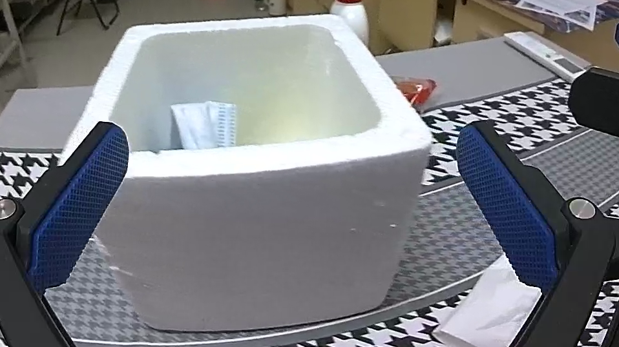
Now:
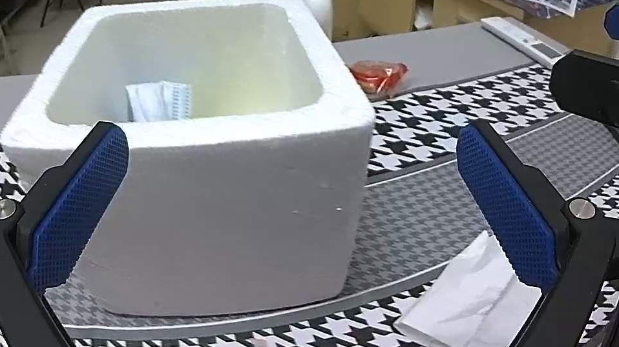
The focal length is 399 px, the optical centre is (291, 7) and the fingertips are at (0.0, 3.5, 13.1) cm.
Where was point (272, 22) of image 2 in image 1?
[316, 44]
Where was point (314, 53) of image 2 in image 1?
[368, 78]
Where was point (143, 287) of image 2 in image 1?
[192, 304]
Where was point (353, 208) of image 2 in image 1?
[404, 226]
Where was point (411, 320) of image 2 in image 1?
[449, 328]
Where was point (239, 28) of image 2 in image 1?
[283, 48]
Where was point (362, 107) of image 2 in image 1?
[420, 130]
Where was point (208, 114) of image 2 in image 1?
[261, 137]
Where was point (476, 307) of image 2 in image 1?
[510, 315]
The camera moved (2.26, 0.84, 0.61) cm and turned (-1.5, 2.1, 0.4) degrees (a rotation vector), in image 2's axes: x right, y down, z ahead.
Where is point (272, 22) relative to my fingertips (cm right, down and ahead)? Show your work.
Same point in image 1: (316, 44)
Lens distortion: small
Corrected for the turn = (316, 44) rotated by (1.5, -2.1, -0.4) degrees = (302, 33)
Shift in x = 302 - 272 = 30 px
Pixels from centre = 302 - 291 = 11 px
Depth = (focal length * move right - pixels from centre * move ahead) / shift = (399 * 2.26 - 11 * 0.61) / 30 = (901.74 - 6.71) / 30 = 895.03 / 30 = 29.8 cm
Right of the camera = (x - centre x) * depth / focal length = (272 - 291) * 29.8 / 399 = -1.4 cm
Down from the camera = (y - centre y) * depth / focal length = (22 - 7) * 29.8 / 399 = 1.1 cm
Offset = (right, down, depth) - fingertips = (-1.4, 1.1, 29.8) - (0.0, 3.5, 13.1) = (-1.4, -2.4, 16.7) cm
Is that point where the fingertips would close? no
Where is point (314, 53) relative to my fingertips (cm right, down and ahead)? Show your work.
Same point in image 1: (368, 78)
Lens distortion: small
Corrected for the turn = (368, 78) rotated by (1.5, -2.1, -0.4) degrees = (353, 66)
Shift in x = 353 - 314 = 39 px
Pixels from centre = 353 - 291 = 62 px
Depth = (focal length * move right - pixels from centre * move ahead) / shift = (399 * 2.26 - 62 * 0.61) / 39 = (901.74 - 37.82) / 39 = 863.92 / 39 = 22.2 cm
Right of the camera = (x - centre x) * depth / focal length = (314 - 291) * 22.2 / 399 = 1.3 cm
Down from the camera = (y - centre y) * depth / focal length = (53 - 7) * 22.2 / 399 = 2.6 cm
Offset = (right, down, depth) - fingertips = (1.3, 2.6, 22.2) - (0.0, 3.5, 13.1) = (1.3, -0.9, 9.1) cm
Is that point where the fingertips would close? no
